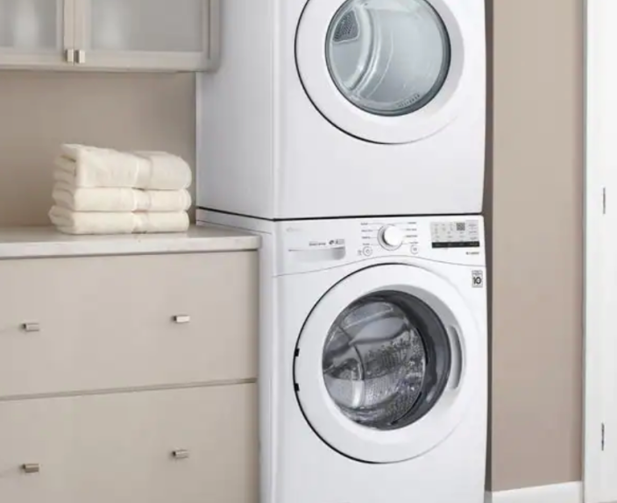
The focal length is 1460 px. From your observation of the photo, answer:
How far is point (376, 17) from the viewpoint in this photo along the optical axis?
13.0 ft

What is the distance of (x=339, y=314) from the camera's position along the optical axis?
3.90 metres

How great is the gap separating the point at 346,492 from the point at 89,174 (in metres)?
1.09

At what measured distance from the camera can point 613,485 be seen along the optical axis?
453cm

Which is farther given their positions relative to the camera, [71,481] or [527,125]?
[527,125]

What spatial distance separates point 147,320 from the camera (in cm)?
375

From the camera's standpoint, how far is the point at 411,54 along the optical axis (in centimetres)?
400

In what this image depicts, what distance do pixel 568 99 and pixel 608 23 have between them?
0.28m

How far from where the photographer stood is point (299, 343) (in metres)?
3.84

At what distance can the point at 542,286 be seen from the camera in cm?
440

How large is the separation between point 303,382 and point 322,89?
2.54 ft

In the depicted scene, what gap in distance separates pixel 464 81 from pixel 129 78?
972 mm

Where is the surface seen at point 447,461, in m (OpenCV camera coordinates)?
(0.39, 0.59, 4.07)

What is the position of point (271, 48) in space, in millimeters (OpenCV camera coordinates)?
(-97, -528, 3783)

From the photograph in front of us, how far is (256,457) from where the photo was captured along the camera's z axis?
3911 mm

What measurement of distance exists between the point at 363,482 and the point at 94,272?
0.94 metres

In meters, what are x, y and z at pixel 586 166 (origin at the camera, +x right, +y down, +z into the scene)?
(0.85, -0.26, 4.44)

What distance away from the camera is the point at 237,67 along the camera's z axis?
3976mm

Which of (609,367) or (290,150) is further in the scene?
(609,367)

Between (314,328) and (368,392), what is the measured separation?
0.30 meters

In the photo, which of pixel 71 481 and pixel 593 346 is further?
pixel 593 346
